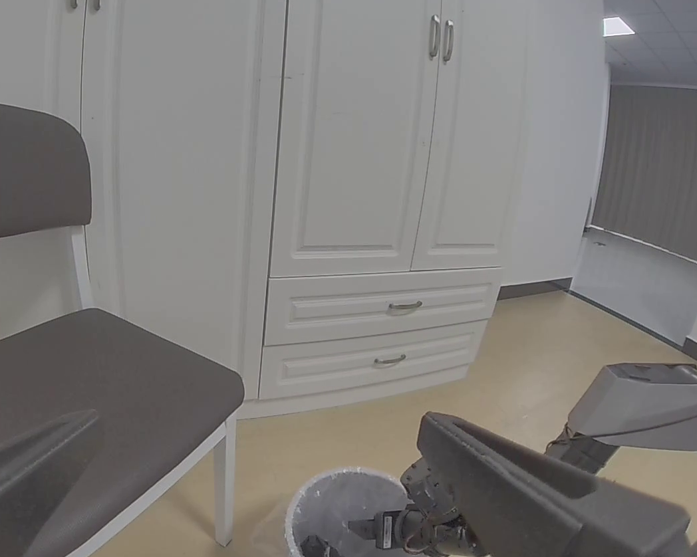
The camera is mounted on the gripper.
Input: Pick the farther one: pixel [28, 260] or pixel [68, 25].
A) pixel [68, 25]
B) pixel [28, 260]
Output: B)
Input: Is pixel [304, 175] in front of pixel [461, 312], as seen from the camera?
A) Yes
B) No
Output: A)
Input: camera to pixel [277, 440] distance pls
A) 41.6 centimetres
B) 19.4 centimetres
C) 190.6 centimetres
D) 89.0 centimetres
Output: D)
Input: I want to know how far pixel [206, 76] is from the camera.
A) 38.4 centimetres
B) 26.4 centimetres
C) 55.8 centimetres
D) 81.1 centimetres
Output: C)
